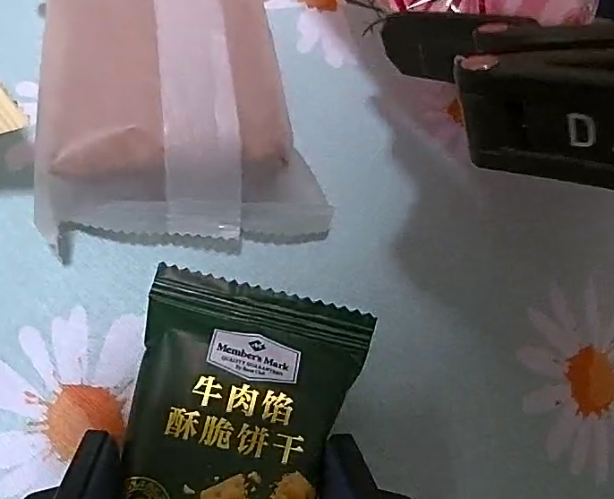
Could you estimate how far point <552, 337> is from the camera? ~165 mm.
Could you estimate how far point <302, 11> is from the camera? ~198 mm.
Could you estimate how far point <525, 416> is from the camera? ~152 mm.
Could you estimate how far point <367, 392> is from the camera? ~145 mm.
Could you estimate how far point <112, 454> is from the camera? ~102 mm.
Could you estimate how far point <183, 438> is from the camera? ~109 mm.
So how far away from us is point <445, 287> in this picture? ~163 mm.
